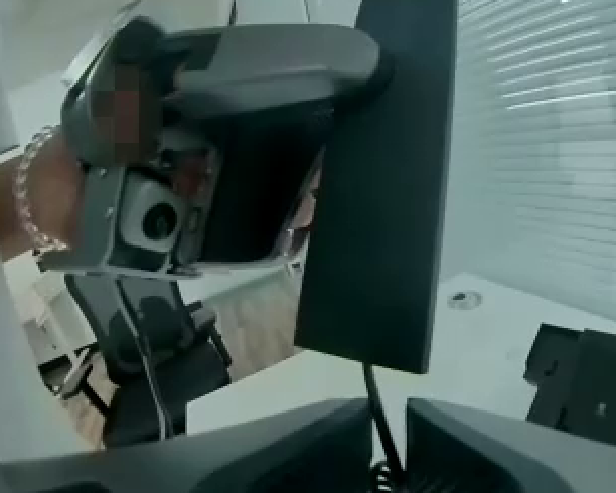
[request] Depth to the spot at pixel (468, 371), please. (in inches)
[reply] ~13.7 in
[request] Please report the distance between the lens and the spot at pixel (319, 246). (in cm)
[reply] ~11.2 cm
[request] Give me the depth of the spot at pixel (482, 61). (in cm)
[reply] ~42.3 cm
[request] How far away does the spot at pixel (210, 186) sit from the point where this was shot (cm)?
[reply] ~16.3 cm
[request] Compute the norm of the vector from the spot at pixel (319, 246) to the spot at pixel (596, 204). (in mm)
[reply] ~459 mm
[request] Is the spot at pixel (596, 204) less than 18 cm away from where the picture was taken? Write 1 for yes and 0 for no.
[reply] 0
